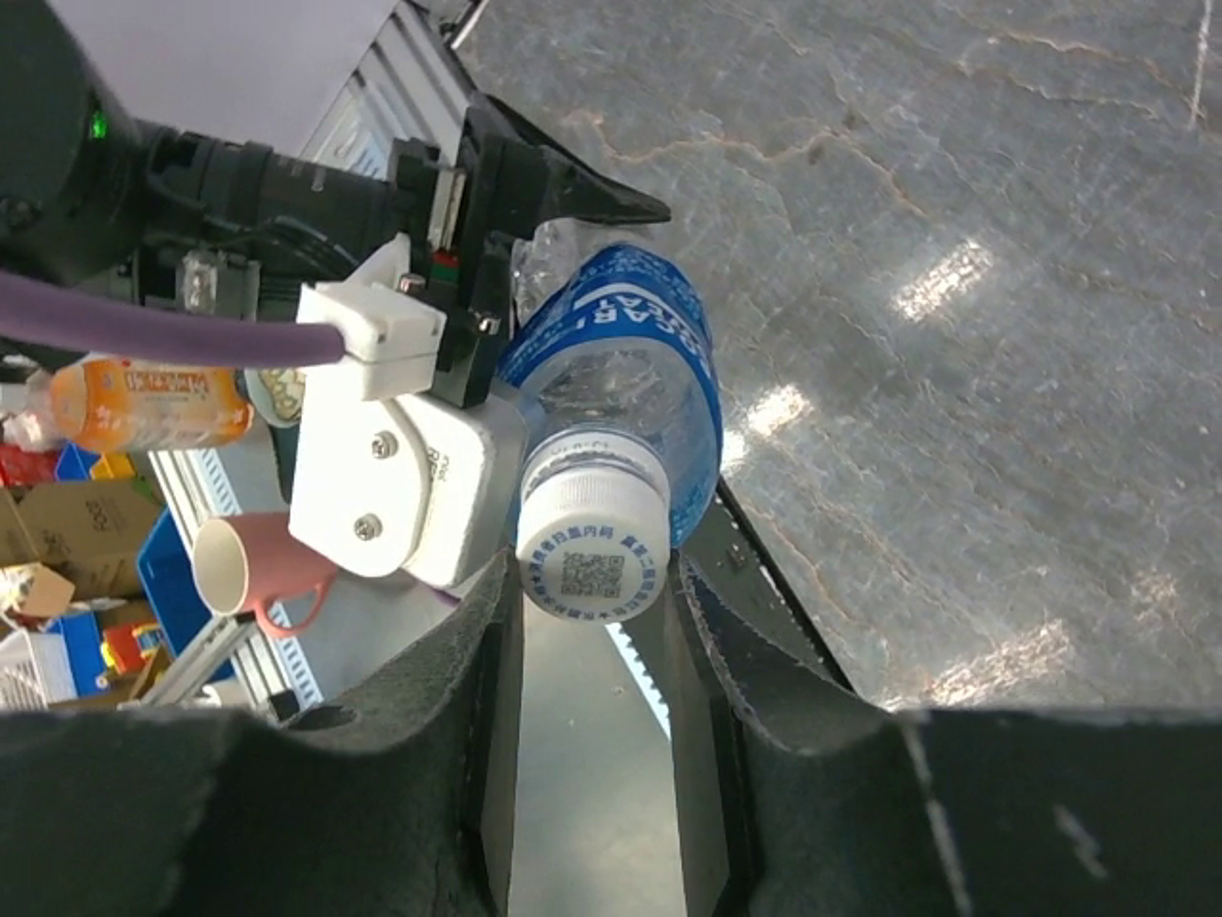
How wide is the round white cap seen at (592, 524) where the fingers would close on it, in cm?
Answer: I'd estimate 2.7 centimeters.
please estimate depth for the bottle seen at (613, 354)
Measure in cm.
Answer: About 17.3 centimeters.
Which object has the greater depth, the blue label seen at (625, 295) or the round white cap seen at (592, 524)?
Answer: The blue label, by depth.
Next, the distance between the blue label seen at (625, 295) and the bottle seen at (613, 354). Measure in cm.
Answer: It's about 2.4 centimeters.
